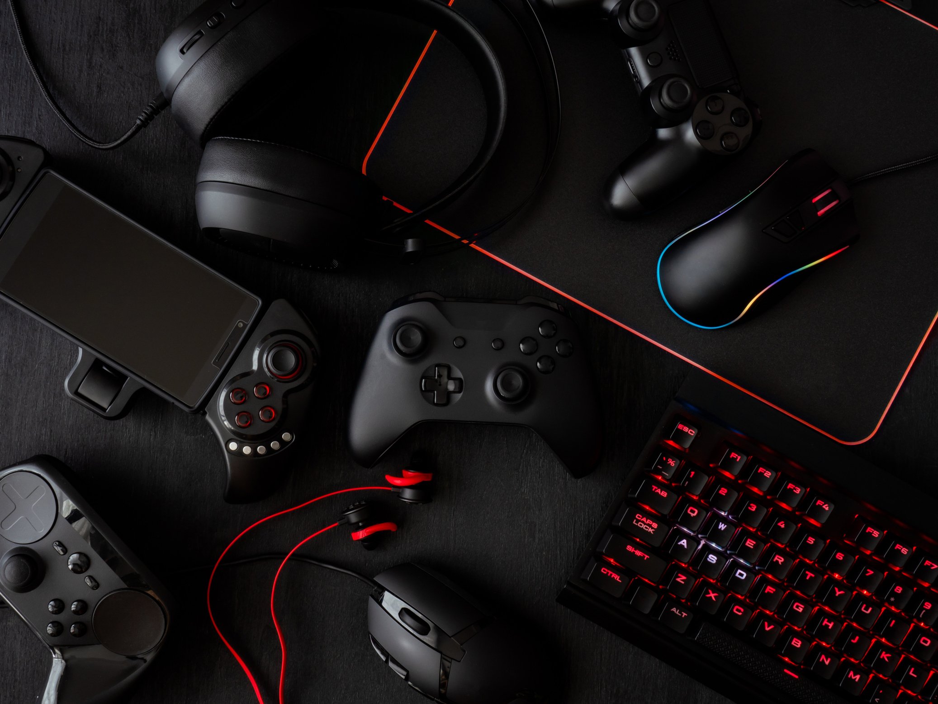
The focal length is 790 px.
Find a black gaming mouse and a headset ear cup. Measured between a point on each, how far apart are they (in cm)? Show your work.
Black gaming mouse: at (759, 243), depth ≈ 44.4 cm
Headset ear cup: at (283, 203), depth ≈ 41.7 cm
Gap in the image plane ≈ 26.1 cm
Depth gap = 44.4 - 41.7 = 2.7 cm
Straight-line distance = √(gap in the image plane² + depth gap²) = √(26.1² + 2.7²) = 26.2 cm
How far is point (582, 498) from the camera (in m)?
0.480
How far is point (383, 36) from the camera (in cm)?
49.1
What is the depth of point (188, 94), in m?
0.427
